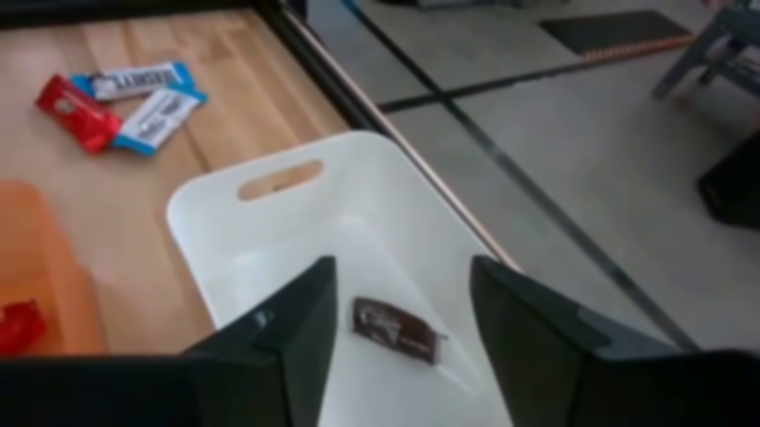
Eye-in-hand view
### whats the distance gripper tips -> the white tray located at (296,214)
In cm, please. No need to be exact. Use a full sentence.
The gap between the jaw tips and the white tray located at (296,214) is about 17 cm.

